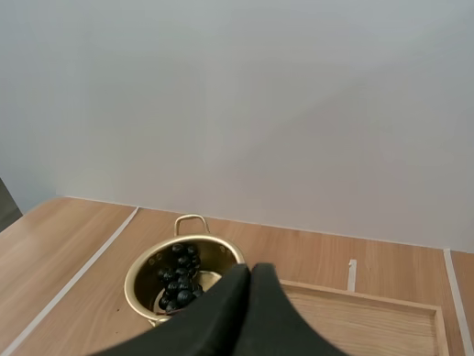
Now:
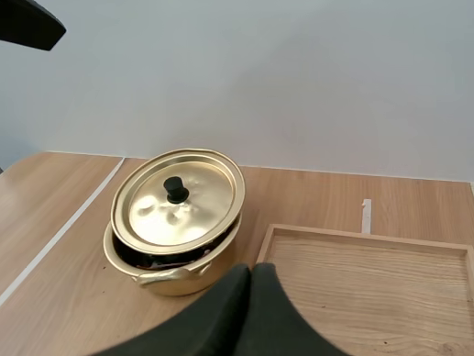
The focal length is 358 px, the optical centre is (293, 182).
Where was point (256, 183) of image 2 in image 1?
[256, 240]
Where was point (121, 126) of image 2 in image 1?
[139, 180]
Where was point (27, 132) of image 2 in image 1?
[51, 179]
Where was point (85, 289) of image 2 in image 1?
[100, 329]
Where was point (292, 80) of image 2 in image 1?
[294, 155]
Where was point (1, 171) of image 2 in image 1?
[21, 214]
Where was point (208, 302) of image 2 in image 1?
on the gripper
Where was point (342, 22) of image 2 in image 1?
[338, 114]
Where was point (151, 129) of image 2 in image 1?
[166, 185]
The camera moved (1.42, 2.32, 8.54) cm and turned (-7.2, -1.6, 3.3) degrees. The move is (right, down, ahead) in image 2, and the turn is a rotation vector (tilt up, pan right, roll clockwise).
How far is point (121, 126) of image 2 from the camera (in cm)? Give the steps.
In image 1: (139, 180)
Lens distortion: small
Corrected for the turn = (139, 180) rotated by (7.2, 1.6, -3.3) degrees = (149, 144)
Disparity in x = 149 - 121 = 28 px
Pixels from centre = 149 - 293 = -144 px
Depth = (focal length * move right - pixels from centre * move ahead) / disparity = (358 * 1.42 - (-144) * 8.54) / 28 = (508.36 - (-1229.76)) / 28 = 1738.12 / 28 = 62.1 cm
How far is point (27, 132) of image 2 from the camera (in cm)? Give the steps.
In image 1: (51, 179)
Lens distortion: small
Corrected for the turn = (51, 179) rotated by (7.2, 1.6, -3.3) degrees = (63, 148)
Disparity in x = 63 - 27 = 36 px
Pixels from centre = 63 - 293 = -230 px
Depth = (focal length * move right - pixels from centre * move ahead) / disparity = (358 * 1.42 - (-230) * 8.54) / 36 = (508.36 - (-1964.2)) / 36 = 2472.56 / 36 = 68.7 cm
